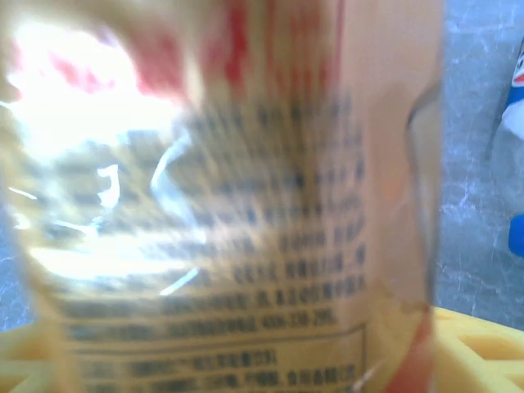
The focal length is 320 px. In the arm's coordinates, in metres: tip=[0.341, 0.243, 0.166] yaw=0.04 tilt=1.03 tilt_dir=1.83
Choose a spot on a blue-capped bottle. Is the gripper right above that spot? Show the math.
Blue-capped bottle: pixel (508, 143)
Spot straight below the gripper: (266, 314)
Gap right in the picture ≈ 0.142 m
Gap up in the picture ≈ 0.137 m
Picture right, in the arm's axes = (cos(yaw), sin(yaw)) = (cos(0.04), sin(0.04)) = (0.999, 0.040)
Picture up, in the arm's axes = (-sin(yaw), cos(yaw)) = (-0.040, 0.999)
Move = gap right × picture right + gap up × picture up = 0.142 × (0.999, 0.040) + 0.137 × (-0.040, 0.999) = (0.136, 0.143) m
Goal = tip + move = (0.341, 0.243) + (0.136, 0.143) = (0.477, 0.386) m
Distance to move = √(0.136² + 0.143²) = 0.197 m
Lined up (within 0.02 m)? 0.197 ≥ 0.02, so no
